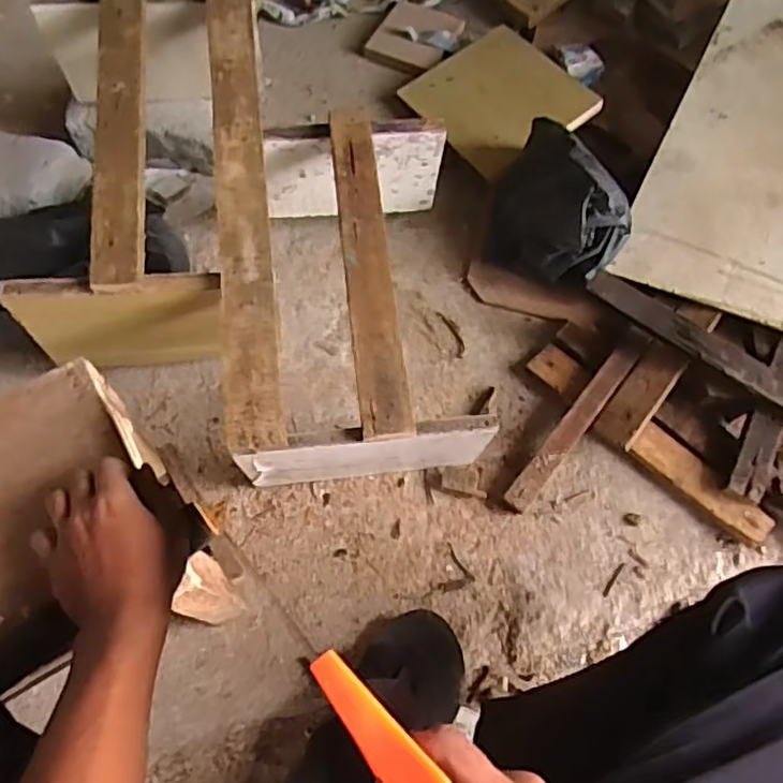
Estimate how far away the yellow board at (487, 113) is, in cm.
95.2
